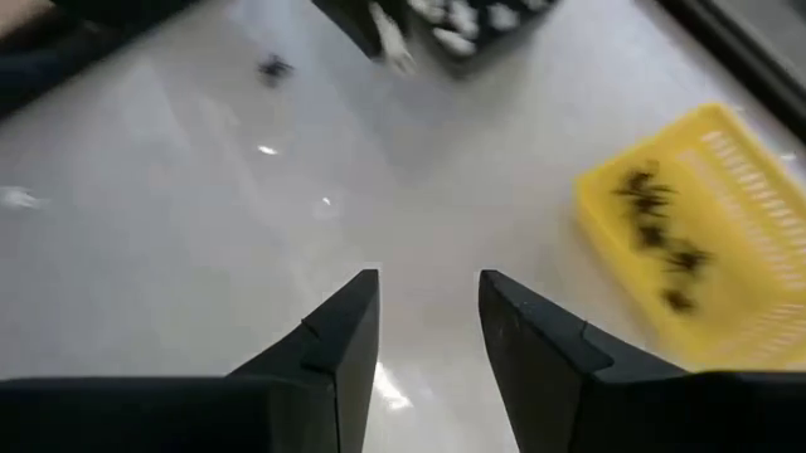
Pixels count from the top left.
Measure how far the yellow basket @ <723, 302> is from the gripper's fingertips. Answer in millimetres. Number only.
279
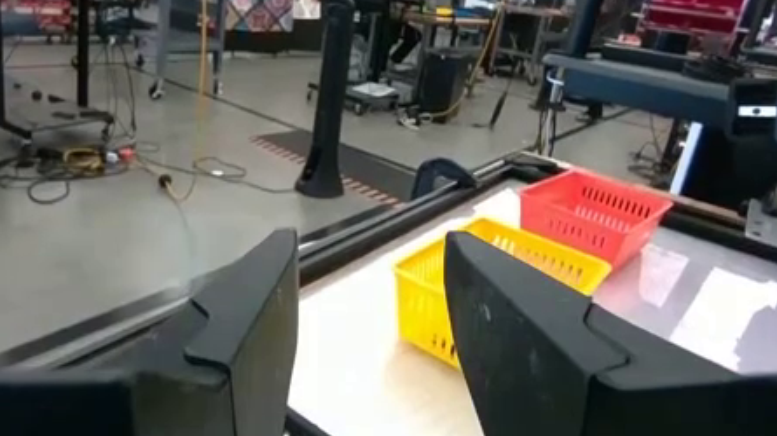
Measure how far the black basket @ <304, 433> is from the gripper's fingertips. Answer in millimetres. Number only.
169
